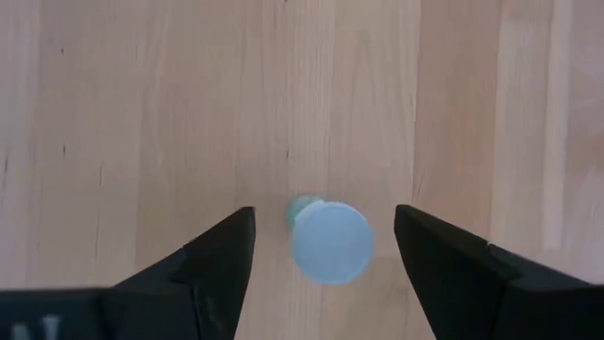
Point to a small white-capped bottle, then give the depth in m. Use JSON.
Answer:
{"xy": [328, 240], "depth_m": 0.098}

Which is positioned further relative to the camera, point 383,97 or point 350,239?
point 383,97

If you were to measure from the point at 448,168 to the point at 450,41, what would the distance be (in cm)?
7.0

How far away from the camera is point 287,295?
16.0 cm

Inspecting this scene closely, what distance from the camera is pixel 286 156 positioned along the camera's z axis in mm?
159

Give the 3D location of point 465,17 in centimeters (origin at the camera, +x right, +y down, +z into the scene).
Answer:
(9.1, -8.4, 16.9)

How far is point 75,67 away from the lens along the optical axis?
0.486 ft

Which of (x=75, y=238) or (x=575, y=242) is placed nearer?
(x=75, y=238)

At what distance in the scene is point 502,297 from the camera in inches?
2.43

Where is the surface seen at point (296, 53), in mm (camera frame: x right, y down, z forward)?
(-3, -60, 160)

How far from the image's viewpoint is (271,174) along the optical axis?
15.9 centimetres

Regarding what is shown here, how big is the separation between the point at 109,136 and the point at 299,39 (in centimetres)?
10.7

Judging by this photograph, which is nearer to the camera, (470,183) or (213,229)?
(213,229)

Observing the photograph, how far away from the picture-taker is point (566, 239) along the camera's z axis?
0.177m

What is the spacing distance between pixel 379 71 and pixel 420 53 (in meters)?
0.025

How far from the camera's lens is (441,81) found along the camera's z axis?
0.552 feet

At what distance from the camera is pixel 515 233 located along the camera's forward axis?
0.173 m

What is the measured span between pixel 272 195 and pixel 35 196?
0.114m
